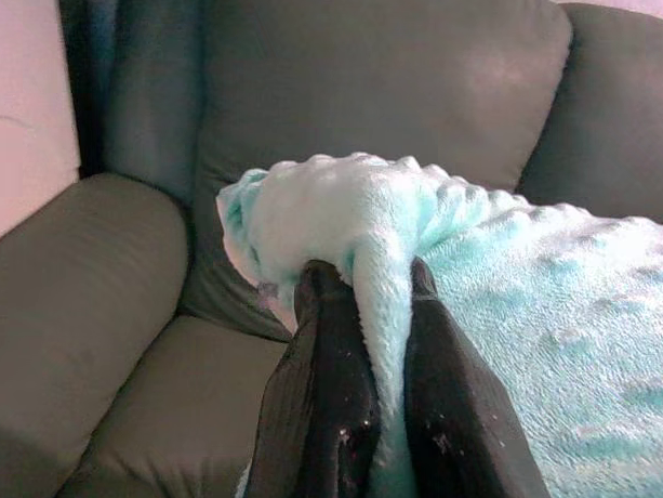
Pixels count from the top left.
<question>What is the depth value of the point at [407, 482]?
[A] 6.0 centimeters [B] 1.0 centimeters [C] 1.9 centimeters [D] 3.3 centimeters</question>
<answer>A</answer>
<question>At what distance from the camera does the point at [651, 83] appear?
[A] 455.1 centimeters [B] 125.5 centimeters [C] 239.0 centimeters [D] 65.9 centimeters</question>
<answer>D</answer>
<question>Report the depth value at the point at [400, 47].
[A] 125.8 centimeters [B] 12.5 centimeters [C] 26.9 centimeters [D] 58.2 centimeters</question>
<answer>D</answer>
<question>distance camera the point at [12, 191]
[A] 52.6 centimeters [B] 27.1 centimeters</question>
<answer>A</answer>
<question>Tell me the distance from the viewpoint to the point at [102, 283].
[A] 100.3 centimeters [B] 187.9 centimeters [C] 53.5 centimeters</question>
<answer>C</answer>
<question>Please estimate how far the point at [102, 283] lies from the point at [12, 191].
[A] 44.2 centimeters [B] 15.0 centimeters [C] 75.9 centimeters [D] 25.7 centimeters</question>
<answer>B</answer>
